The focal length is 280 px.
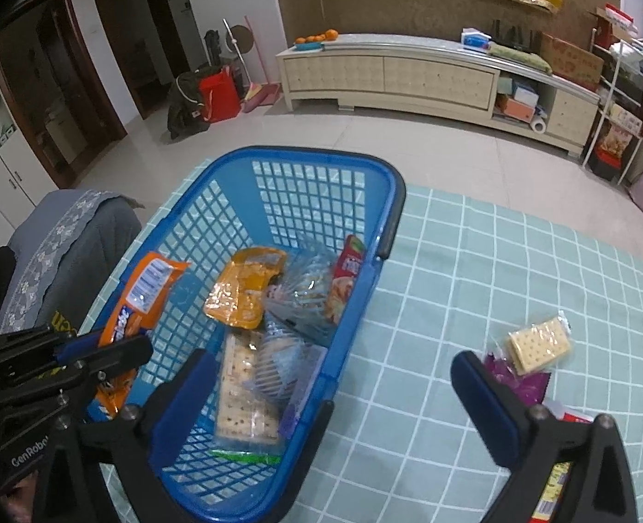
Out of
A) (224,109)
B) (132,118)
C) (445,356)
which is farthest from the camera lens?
(132,118)

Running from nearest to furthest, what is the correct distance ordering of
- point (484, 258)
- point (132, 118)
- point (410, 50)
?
point (484, 258), point (410, 50), point (132, 118)

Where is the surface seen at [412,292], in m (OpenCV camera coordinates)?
(0.092, 0.031, 0.273)

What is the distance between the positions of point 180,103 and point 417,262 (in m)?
1.77

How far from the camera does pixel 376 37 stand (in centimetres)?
109.8

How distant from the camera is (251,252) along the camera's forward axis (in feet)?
0.92

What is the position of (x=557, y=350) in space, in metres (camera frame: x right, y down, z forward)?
(0.225, 0.084, 0.188)

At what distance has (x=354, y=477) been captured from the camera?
182mm

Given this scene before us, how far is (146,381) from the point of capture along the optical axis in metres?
0.20

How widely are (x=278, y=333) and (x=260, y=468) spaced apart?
115mm

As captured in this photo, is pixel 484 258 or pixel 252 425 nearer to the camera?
pixel 252 425

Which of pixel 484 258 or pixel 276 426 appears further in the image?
pixel 484 258

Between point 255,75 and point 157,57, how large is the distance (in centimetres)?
213.0

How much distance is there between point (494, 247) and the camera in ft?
0.94

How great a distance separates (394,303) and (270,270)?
12.5 cm

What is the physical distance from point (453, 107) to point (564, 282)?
125.6 centimetres

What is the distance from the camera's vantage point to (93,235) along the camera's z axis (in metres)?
0.50

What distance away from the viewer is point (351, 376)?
0.23 metres

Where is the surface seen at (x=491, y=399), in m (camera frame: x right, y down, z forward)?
(0.052, 0.042, 0.068)

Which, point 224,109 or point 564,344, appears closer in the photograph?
point 564,344

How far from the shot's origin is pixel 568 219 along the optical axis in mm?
801

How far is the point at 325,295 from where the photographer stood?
0.747 feet

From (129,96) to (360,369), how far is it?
3.11 meters
